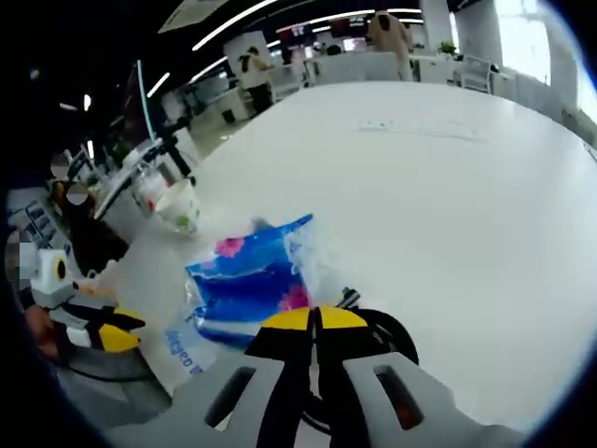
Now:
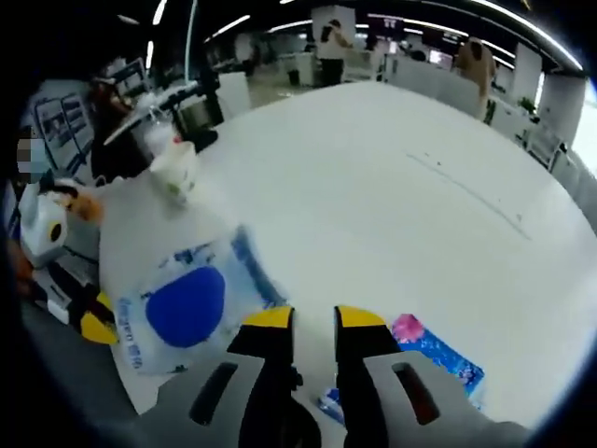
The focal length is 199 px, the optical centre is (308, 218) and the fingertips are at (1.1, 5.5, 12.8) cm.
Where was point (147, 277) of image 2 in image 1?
[184, 302]
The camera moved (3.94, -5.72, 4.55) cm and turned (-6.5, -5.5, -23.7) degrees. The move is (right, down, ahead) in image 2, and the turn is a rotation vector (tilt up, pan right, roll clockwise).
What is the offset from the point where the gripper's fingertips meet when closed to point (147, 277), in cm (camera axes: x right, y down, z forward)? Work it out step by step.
Match in image 1: (184, 302)
Lens distortion: too large to triangulate
Estimated depth ≈ 18.5 cm
Right of the camera ≈ -20.7 cm
Down from the camera ≈ 7.6 cm
From the fingertips = (right, down, depth) - fingertips = (-20.7, 7.6, 18.5) - (1.1, 5.5, 12.8) = (-21.8, 2.1, 5.7) cm
If I closed now, would that point be between the fingertips? no
